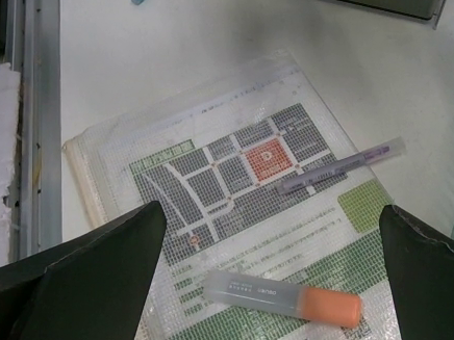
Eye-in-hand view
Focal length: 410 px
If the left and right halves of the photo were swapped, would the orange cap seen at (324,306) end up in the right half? no
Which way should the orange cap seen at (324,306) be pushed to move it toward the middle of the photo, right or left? left
